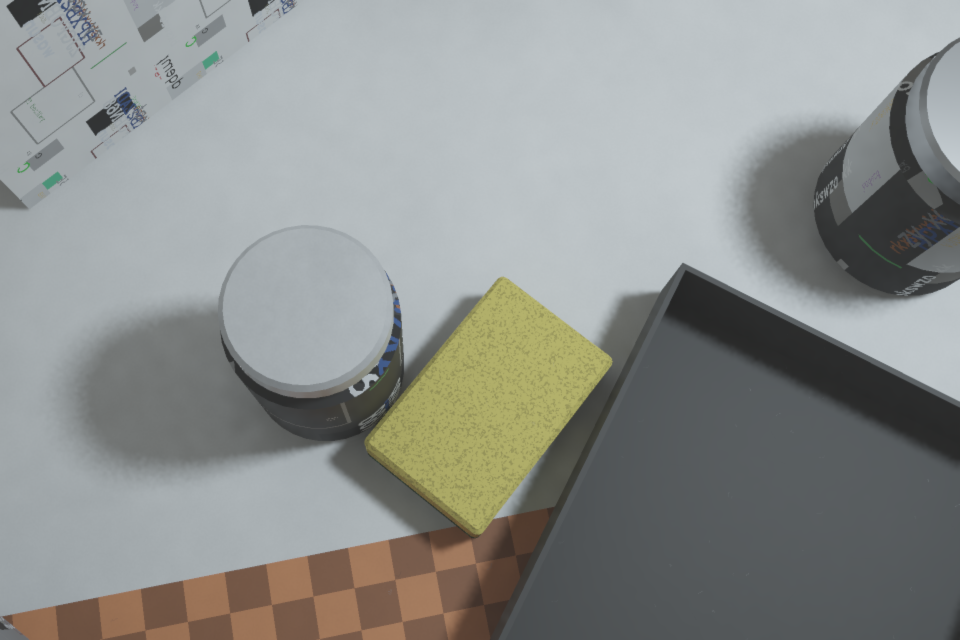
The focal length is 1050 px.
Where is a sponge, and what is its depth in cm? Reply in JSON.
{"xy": [487, 406], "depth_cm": 42.2}
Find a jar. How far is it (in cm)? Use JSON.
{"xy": [314, 331], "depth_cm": 35.3}
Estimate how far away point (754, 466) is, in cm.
44.6
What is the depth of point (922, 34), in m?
0.511
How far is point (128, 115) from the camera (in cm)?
46.2
